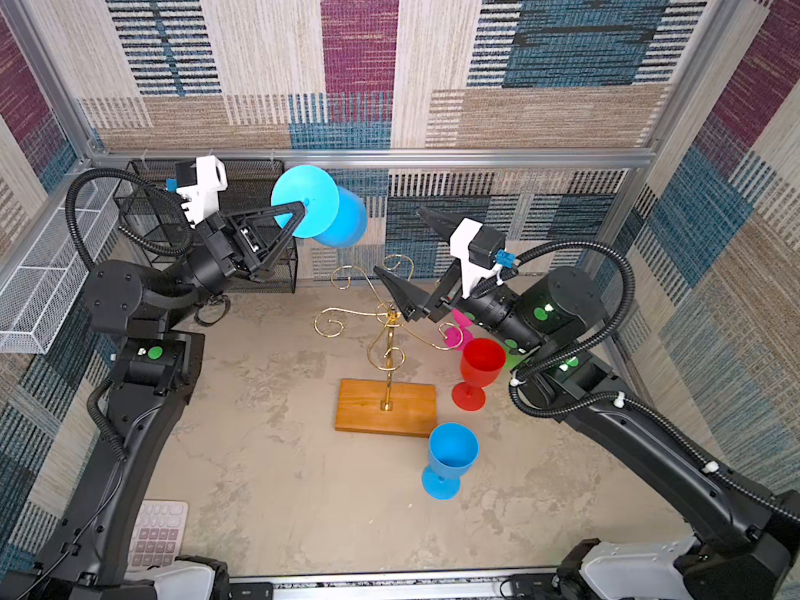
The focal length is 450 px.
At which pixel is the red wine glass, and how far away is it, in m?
(481, 366), 0.854 m
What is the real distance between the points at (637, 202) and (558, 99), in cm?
33.3
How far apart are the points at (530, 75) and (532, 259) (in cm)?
60.0
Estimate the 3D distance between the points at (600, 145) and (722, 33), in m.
0.249
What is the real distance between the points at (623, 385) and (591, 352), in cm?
4.8
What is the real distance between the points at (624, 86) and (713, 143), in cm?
19.4
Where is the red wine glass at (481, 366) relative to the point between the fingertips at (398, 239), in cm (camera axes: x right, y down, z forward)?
18.9, 18.4, 30.9
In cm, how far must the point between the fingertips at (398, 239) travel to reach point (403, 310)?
8.7
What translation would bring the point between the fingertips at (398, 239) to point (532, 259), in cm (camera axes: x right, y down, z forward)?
12.2, 4.0, -10.3
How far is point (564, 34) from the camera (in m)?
0.797
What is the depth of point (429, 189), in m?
1.058
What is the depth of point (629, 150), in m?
0.965
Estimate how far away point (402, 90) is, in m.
0.868
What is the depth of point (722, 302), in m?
0.803
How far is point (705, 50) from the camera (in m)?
0.799
